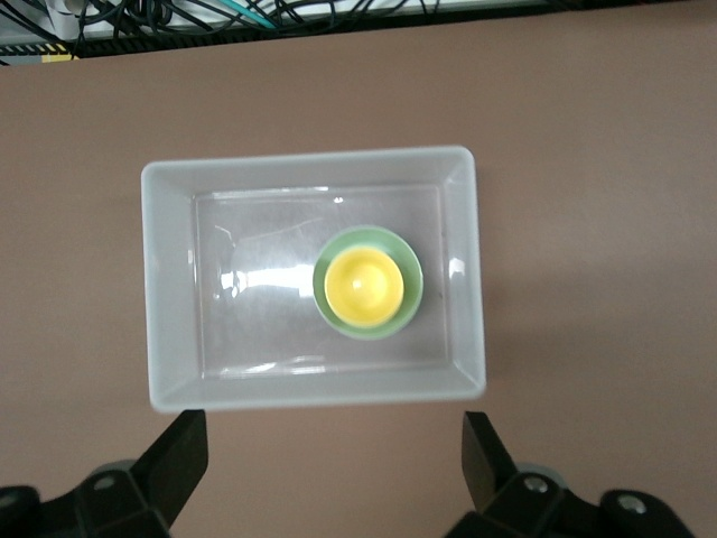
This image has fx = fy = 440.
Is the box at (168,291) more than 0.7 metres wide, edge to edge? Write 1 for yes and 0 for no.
0
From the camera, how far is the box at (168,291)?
0.445 metres from the camera.
